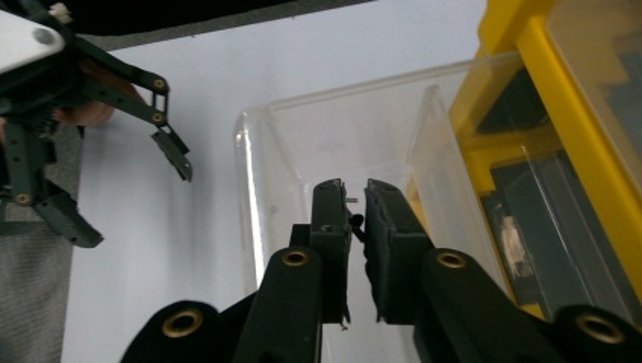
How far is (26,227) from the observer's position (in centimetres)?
41.2

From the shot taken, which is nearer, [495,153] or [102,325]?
[495,153]

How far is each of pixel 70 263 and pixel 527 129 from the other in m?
0.487

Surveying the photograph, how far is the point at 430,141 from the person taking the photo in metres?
0.144

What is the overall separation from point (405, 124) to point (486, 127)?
0.052 meters

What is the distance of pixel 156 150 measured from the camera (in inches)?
14.09

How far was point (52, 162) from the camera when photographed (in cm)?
22.3

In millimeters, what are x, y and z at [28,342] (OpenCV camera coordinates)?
(-308, 170, 346)

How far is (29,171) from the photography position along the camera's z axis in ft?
0.655

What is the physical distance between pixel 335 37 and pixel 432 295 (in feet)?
1.271

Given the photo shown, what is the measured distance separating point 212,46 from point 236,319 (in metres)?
0.412

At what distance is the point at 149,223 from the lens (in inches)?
12.89

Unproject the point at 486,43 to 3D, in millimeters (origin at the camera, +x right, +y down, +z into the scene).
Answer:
(64, -53, 125)

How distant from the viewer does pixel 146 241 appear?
0.321m

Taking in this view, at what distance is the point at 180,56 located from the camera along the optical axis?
403 millimetres

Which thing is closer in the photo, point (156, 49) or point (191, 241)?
point (191, 241)

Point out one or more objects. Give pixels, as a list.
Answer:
- clear plastic drawer [333, 152]

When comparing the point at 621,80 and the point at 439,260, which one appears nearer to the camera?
the point at 439,260
